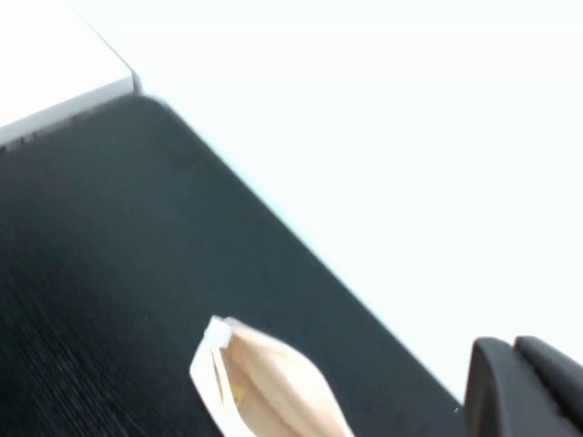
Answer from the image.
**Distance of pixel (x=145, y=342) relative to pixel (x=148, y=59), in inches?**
Best guess: 15.0in.

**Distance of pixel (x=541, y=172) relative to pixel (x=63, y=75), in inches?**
Best guess: 24.0in.

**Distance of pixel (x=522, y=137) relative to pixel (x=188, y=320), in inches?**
Best guess: 14.2in.

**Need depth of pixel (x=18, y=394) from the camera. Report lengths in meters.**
I'd estimate 0.496m.

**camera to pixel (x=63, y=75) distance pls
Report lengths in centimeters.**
73.4cm, roughly.

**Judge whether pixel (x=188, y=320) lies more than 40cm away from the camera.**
Yes.

